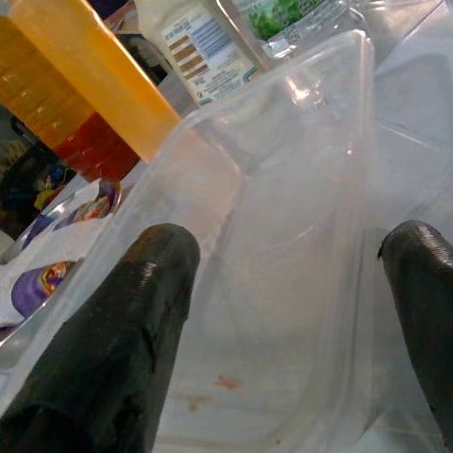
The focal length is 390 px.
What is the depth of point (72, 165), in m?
0.370
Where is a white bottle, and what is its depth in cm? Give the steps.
Position in the image: (192, 32)
Opposite edges: (167, 58), (225, 17)
Size in pixels = sqrt((225 - 167)**2 + (58 - 17)**2) = 71 px
Actual size ~ 4.7 cm
Depth = focal length * actual size / size in pixels = 390 * 4.7 / 71 = 25.8 cm
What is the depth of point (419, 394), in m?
0.084
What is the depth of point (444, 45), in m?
0.192
